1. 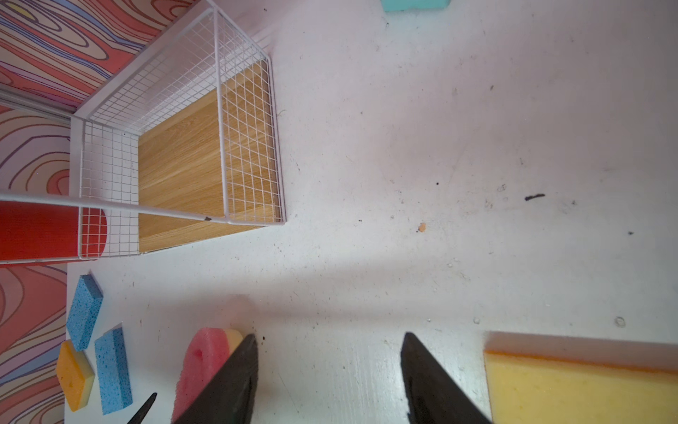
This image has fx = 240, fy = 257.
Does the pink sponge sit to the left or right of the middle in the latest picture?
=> left
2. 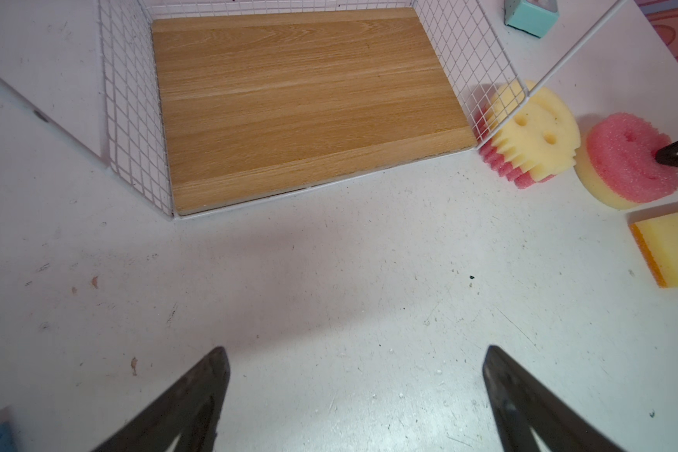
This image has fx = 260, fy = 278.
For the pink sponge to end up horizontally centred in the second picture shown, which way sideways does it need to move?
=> left
